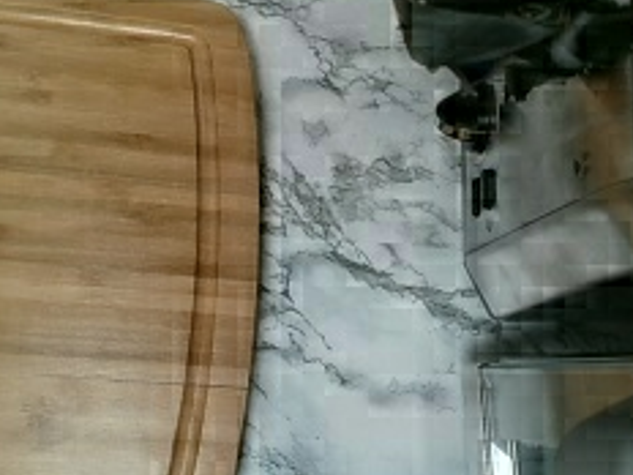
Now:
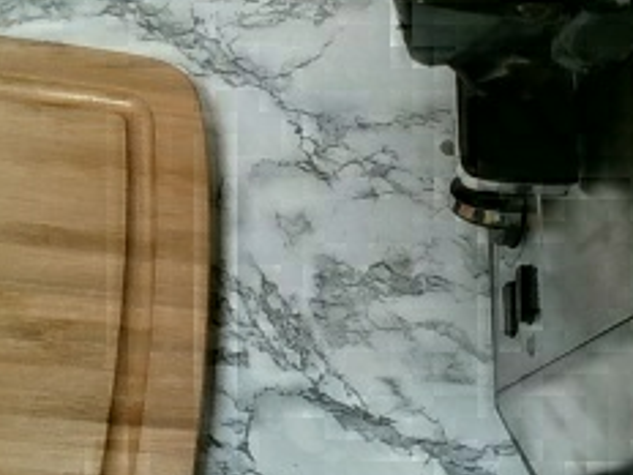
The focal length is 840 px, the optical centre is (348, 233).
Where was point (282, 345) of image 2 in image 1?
[310, 220]
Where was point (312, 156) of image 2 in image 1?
[328, 75]
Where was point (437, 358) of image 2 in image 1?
[422, 229]
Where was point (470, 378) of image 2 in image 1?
[445, 243]
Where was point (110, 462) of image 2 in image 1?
[198, 303]
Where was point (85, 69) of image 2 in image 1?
[155, 9]
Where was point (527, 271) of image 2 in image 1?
[488, 174]
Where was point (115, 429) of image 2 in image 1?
[200, 281]
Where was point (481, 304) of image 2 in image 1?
[455, 189]
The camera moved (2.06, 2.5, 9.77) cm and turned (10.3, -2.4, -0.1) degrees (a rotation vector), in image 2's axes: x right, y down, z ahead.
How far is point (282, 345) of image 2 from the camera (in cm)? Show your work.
In image 1: (310, 220)
Lens distortion: small
Without the rotation = (310, 220) rotated by (-10.3, 2.4, 0.1) degrees = (345, 372)
Disparity in x = 345 - 282 = 63 px
Pixels from centre = 345 - 348 = -3 px
Depth = (focal length * move right - pixels from centre * move ahead) / disparity = (840 * 2.06 - (-3) * 9.77) / 63 = (1730.4 - (-29.31)) / 63 = 1759.71 / 63 = 27.9 cm
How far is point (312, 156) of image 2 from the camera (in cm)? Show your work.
In image 1: (328, 75)
Lens distortion: small
Without the rotation = (328, 75) rotated by (-10.3, 2.4, 0.1) degrees = (363, 228)
Disparity in y = 228 - 156 = 72 px
Pixels from centre = 228 - 233 = -5 px
Depth = (focal length * move down - pixels from centre * move ahead) / disparity = (840 * 2.5 - (-5) * 9.77) / 72 = (2100 - (-48.85)) / 72 = 2148.85 / 72 = 29.8 cm
